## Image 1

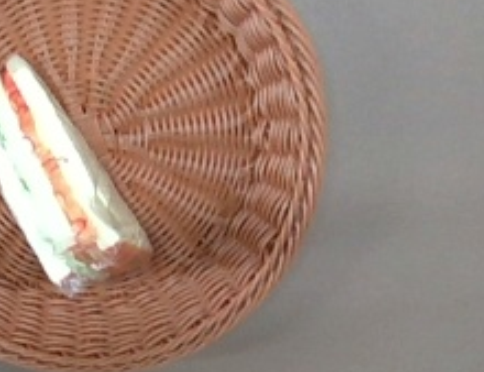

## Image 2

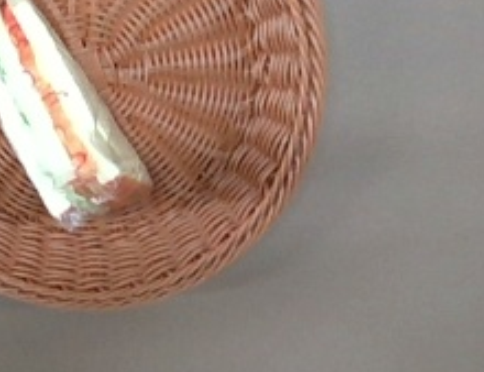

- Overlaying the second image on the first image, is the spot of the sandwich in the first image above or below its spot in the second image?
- below
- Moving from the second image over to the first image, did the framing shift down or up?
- up
